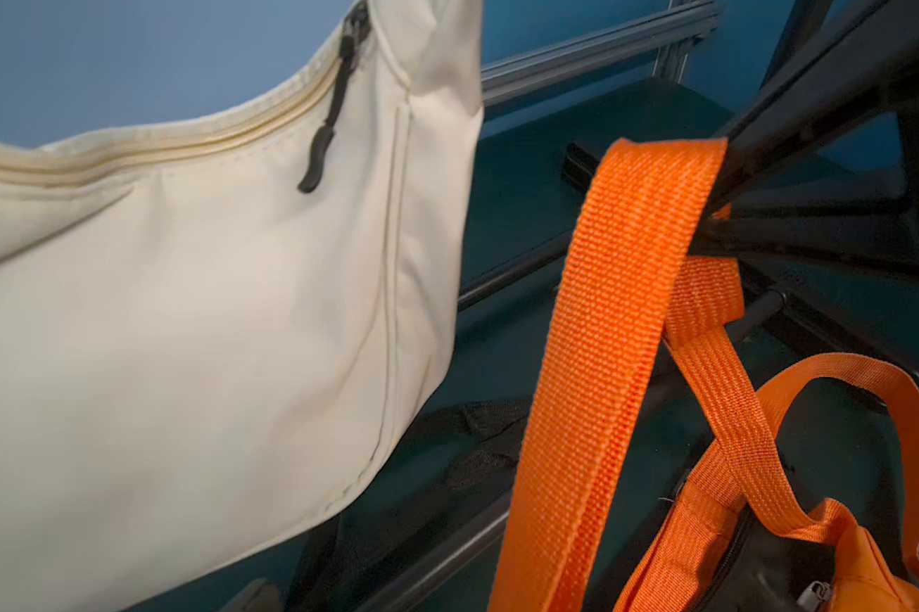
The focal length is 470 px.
how far do the fingers have to go forward to get to the cream bag at column 146, row 341
Report lengths in cm.

8.1 centimetres.

pointing line of jaws within 3 centimetres of the strap at column 658, row 233

Nope.

find the forward offset of the strap at column 658, row 233 from the fingertips along the approach axis
Report lengths in cm.

3.4 centimetres.

